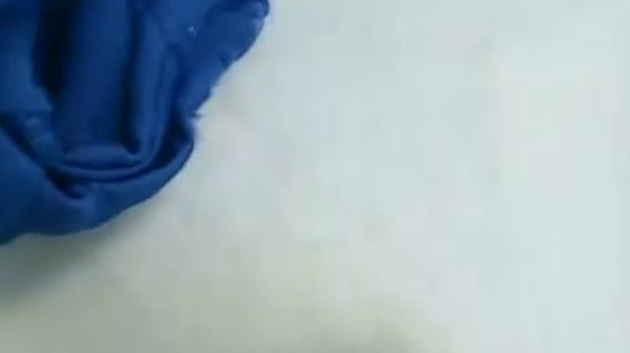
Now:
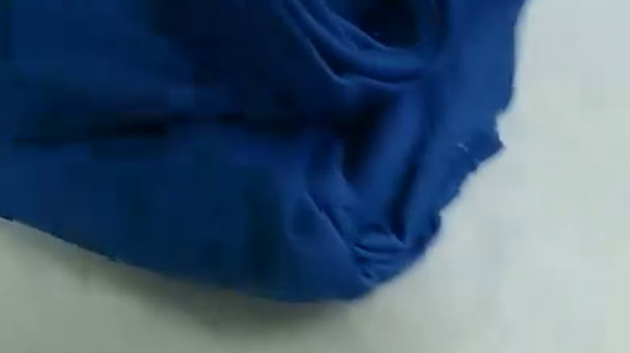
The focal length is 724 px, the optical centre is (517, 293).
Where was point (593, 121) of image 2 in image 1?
out of view
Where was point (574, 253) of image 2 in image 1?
[372, 140]
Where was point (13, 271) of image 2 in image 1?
out of view
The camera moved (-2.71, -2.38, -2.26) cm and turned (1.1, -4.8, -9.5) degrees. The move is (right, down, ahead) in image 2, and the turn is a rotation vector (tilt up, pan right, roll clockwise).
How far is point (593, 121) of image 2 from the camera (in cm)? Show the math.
Match in image 1: out of view, so can't triangulate
Depth ≈ 19.2 cm
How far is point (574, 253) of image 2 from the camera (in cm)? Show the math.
Match in image 1: (372, 140)
Lens distortion: small
With the camera's turn undone = (372, 140) rotated by (-1.1, 4.8, 9.5) degrees = (460, 140)
Parallax in x = 460 - 574 = -114 px
Pixels from centre = 460 - 517 = -57 px
Depth = (focal length · move right - pixels from centre · move ahead) / parallax = (724 · (-2.71) - (-57) · (-2.26)) / (-114) = (-1962.04 - 128.82) / (-114) = -2090.86 / (-114) = 18.3 cm
